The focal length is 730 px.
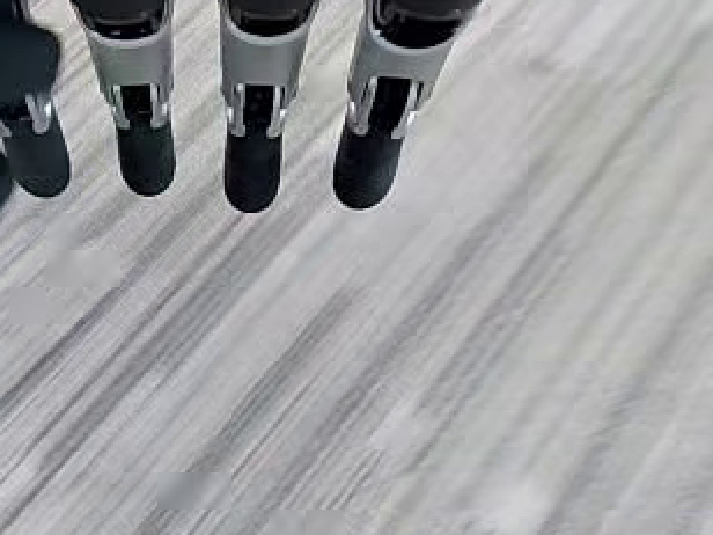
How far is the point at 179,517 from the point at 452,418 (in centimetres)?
23.4

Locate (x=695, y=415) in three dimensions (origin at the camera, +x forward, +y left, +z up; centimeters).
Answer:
(61.3, -25.1, -11.6)

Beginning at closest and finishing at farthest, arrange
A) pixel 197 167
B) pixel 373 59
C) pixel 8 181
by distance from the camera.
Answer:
pixel 8 181
pixel 373 59
pixel 197 167

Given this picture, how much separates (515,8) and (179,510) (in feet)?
2.100

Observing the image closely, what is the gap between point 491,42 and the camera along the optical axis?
2.792ft

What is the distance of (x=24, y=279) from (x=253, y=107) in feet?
1.983

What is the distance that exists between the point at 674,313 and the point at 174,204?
0.455 meters

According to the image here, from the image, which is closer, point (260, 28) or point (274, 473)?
point (260, 28)

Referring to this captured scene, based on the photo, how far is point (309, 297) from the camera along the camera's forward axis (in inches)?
26.51

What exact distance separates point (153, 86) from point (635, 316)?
57.5 cm

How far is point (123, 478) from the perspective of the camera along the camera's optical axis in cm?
57.3

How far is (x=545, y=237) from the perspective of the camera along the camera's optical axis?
27.84 inches

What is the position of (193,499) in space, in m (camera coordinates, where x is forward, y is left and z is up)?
(0.564, 0.128, -0.187)

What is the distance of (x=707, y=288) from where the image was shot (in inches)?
26.68

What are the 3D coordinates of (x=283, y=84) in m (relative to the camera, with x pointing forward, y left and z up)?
(0.173, 0.017, 0.041)

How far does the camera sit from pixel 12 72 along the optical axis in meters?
0.062

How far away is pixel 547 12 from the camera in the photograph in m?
0.871

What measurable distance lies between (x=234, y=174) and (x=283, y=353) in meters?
0.457

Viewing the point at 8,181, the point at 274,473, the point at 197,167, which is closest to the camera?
the point at 8,181

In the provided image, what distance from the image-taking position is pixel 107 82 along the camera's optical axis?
0.511 feet

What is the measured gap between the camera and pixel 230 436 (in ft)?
1.957

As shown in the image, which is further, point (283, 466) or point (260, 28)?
point (283, 466)
